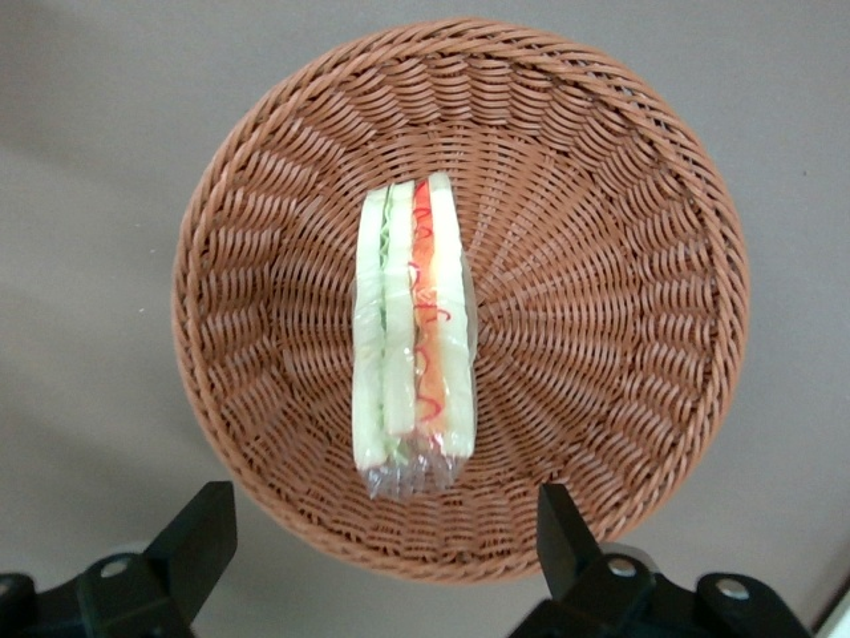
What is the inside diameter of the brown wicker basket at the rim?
27 centimetres
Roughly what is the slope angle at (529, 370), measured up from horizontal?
5°
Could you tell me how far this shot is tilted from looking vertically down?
12°
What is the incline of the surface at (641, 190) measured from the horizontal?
67°
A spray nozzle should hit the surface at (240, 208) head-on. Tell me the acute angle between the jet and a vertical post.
61°
